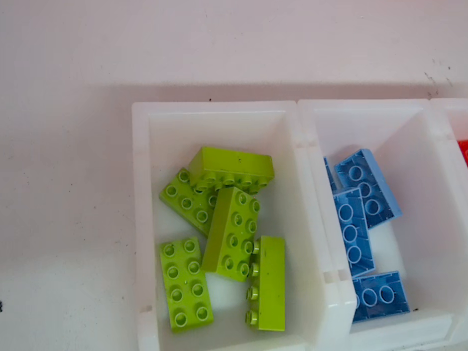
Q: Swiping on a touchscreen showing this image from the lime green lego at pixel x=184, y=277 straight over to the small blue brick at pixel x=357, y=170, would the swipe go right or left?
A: right
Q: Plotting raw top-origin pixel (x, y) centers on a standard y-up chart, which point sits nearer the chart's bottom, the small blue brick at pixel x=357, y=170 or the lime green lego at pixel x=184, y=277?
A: the small blue brick
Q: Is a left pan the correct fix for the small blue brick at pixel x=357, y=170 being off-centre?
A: no
